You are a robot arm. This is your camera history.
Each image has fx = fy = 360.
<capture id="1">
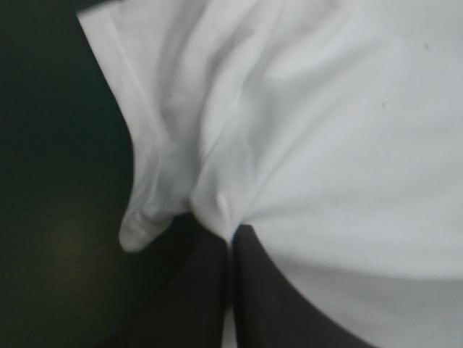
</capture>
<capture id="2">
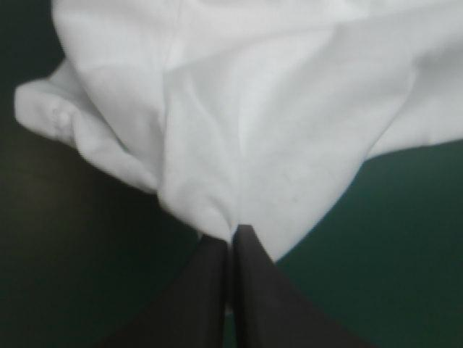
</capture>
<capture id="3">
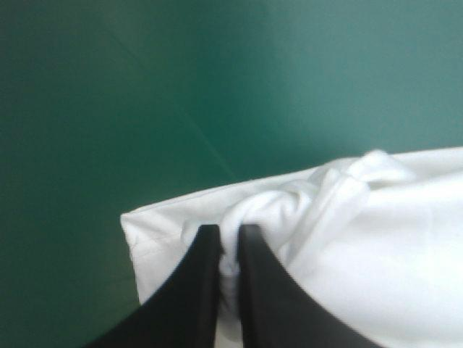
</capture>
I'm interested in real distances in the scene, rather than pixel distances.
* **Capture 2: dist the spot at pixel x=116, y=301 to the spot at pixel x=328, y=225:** 5 inches
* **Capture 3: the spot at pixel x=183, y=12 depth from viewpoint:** 7 inches
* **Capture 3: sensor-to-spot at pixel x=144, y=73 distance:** 7 inches
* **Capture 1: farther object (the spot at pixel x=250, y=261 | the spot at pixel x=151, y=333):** the spot at pixel x=250, y=261
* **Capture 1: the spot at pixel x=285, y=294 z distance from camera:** 3 inches
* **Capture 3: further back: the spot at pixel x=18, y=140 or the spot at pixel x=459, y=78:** the spot at pixel x=18, y=140
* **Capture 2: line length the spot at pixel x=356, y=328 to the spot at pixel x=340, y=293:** 1 inch
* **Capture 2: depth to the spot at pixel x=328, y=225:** 8 inches
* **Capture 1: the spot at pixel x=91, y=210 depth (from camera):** 10 inches
